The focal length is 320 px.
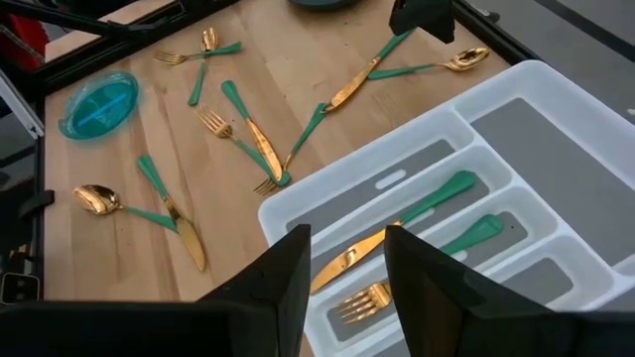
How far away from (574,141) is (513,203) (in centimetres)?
12.1

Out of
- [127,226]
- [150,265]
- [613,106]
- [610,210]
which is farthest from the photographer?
[613,106]

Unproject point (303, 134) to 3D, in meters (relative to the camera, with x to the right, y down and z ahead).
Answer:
(-0.022, -0.067, 0.465)

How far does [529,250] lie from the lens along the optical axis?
29.8cm

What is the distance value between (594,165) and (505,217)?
0.120 m

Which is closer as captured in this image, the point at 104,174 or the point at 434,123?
the point at 434,123

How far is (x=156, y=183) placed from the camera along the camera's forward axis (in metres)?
0.479

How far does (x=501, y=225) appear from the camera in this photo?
34.4 cm

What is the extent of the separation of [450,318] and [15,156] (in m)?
2.601

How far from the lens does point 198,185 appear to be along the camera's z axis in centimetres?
46.3

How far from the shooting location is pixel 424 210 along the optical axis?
37.1 centimetres

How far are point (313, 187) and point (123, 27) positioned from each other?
53.6cm

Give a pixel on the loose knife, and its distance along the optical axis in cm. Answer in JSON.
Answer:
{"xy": [346, 91], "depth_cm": 48.0}

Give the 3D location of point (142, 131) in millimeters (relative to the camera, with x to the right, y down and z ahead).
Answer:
(-298, -83, 541)

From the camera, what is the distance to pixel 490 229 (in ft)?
1.130

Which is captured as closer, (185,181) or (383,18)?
(185,181)

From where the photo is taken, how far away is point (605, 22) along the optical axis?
150.7cm

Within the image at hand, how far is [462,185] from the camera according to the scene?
1.215ft
